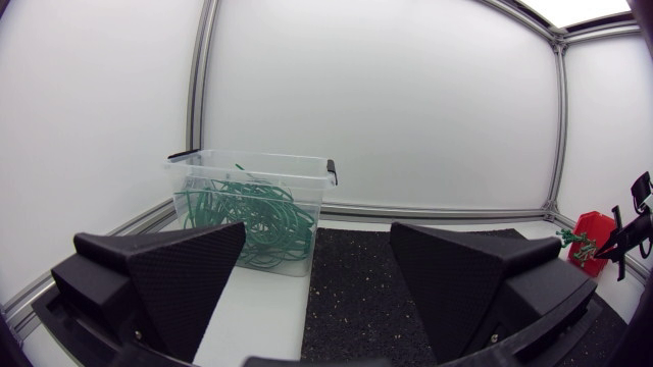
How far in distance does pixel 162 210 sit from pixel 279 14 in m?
0.601

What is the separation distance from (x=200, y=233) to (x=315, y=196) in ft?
0.787

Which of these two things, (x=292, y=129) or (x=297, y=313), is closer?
(x=297, y=313)

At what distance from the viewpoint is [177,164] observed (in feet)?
1.016

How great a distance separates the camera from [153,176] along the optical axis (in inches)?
17.79

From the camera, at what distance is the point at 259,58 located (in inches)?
22.90

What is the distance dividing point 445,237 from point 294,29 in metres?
0.646

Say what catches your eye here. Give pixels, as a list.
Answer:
- transparent bin (220, 167)

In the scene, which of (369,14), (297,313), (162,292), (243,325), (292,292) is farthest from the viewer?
(369,14)

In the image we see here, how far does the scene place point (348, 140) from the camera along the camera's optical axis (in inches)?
24.12

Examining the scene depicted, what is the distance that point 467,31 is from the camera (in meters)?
0.522

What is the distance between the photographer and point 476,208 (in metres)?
0.626

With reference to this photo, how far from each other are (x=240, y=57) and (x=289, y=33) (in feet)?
0.508

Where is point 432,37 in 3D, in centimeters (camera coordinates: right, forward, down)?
(33.7, 53.9, -37.7)

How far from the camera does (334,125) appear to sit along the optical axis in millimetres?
608

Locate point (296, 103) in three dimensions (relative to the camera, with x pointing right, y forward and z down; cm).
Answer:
(-5.5, 60.1, -16.8)

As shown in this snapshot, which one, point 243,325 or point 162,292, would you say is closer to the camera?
point 162,292

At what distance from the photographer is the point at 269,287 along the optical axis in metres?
0.314
